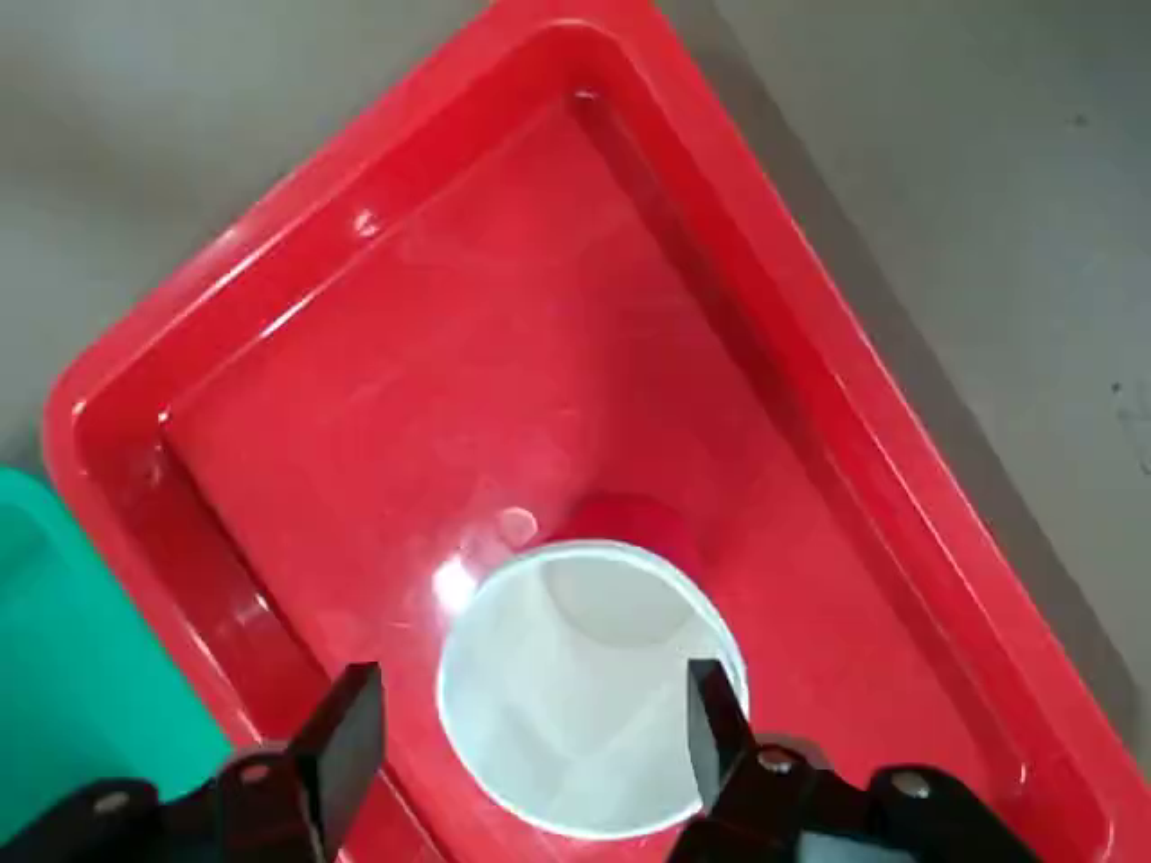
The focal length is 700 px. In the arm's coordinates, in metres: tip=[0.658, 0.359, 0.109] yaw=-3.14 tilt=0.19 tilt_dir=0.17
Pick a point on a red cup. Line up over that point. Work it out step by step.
Red cup: pixel (592, 684)
Going straight down, the gripper lands at: (598, 560)
Error right in the picture ~ 0.002 m
Error up in the picture ~ -0.034 m
Picture right, in the arm's axes = (cos(yaw), sin(yaw)) = (cos(-3.14), sin(-3.14)) = (-1.000, -0.002)
Picture up, in the arm's axes = (-sin(yaw), cos(yaw)) = (0.002, -1.000)
Move = error right * picture right + error up * picture up = 0.002 * (-1.000, -0.002) + (-0.034) * (0.002, -1.000) = (-0.002, 0.034) m
Target = tip + move = (0.658, 0.359) + (-0.002, 0.034) = (0.656, 0.393) m
Distance to move = sqrt((-0.002)**2 + 0.034**2) = 0.034 m
Lined up already (within 0.02 m)? 0.034 >= 0.02, so no
